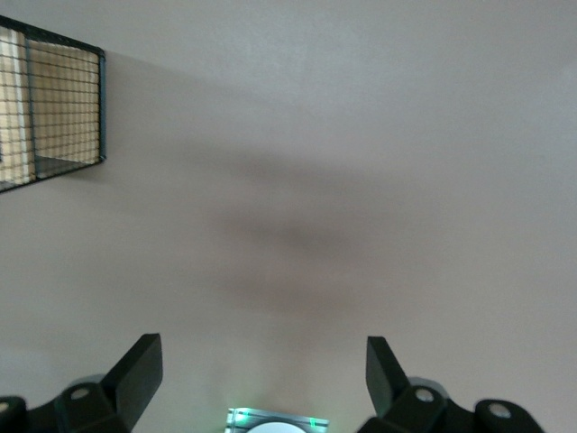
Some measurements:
The depth of pixel column 20, row 186 is 35.8 cm.
The depth of pixel column 130, row 374 is 12.0 cm.
The depth of pixel column 81, row 236 is 56.0 cm.
The depth of pixel column 175, row 160 is 52.1 cm.
The depth of pixel column 352, row 62 is 47.9 cm.
